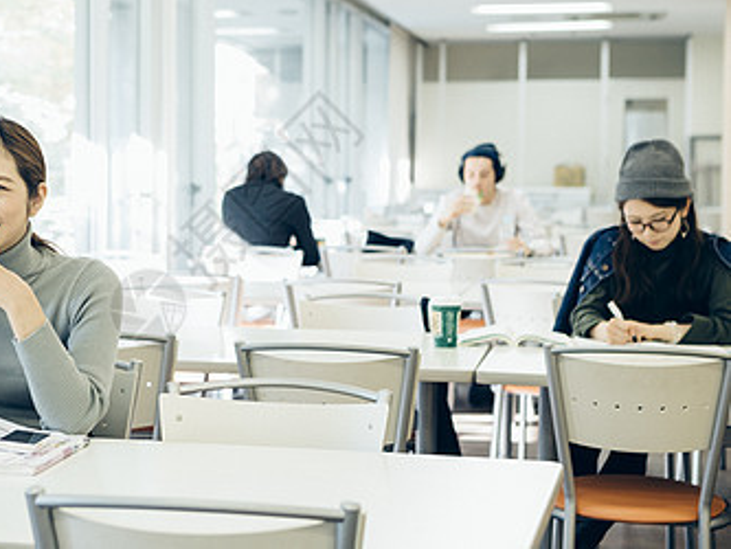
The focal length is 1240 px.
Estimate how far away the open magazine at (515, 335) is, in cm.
337.3
